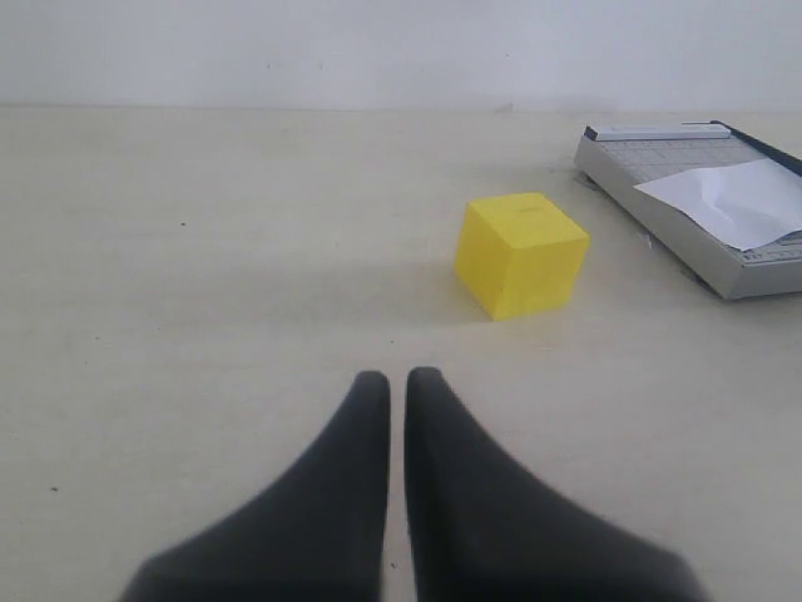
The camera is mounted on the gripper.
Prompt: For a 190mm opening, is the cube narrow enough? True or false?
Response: true

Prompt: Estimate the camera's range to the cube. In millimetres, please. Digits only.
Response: 374

